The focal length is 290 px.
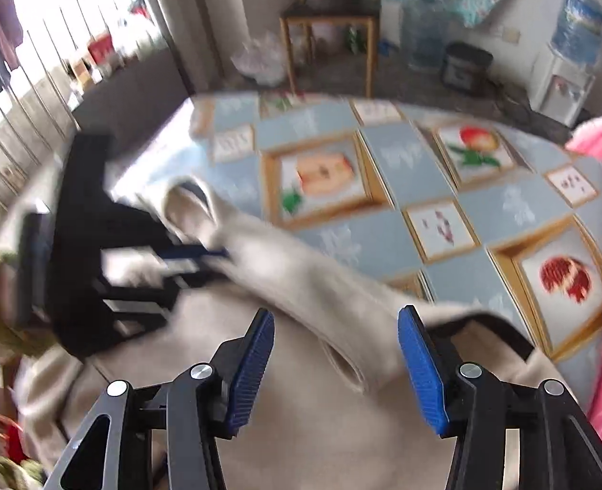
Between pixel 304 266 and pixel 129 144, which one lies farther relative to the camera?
pixel 129 144

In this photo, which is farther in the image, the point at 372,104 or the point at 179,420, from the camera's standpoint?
the point at 372,104

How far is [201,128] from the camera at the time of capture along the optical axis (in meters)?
0.427

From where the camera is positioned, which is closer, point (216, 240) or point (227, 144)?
point (216, 240)

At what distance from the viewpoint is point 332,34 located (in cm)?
136.9

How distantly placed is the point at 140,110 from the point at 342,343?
1.495m

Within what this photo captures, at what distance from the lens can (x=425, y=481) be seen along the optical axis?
0.470ft

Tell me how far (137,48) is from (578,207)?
161.5 cm

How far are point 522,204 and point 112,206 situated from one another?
0.398m

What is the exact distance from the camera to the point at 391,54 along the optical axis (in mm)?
1415

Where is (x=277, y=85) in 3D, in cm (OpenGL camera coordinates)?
(-14.1, 82.2, -136.0)

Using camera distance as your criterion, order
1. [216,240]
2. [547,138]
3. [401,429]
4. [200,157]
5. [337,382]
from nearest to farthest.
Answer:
[401,429] → [337,382] → [216,240] → [200,157] → [547,138]

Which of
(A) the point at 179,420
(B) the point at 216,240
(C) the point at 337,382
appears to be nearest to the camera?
(A) the point at 179,420

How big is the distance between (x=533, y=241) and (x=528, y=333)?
0.343 ft

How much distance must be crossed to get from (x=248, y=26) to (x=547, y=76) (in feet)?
5.139

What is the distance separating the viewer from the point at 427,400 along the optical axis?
7.3 cm

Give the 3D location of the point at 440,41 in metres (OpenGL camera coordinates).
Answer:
(0.693, 1.073, -1.128)

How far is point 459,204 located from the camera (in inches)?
11.03

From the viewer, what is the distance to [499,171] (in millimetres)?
292

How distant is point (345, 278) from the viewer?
21.5cm

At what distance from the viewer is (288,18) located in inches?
36.65

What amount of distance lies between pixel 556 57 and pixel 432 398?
1634 millimetres

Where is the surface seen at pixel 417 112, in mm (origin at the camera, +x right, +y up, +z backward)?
(164, 194, -369)
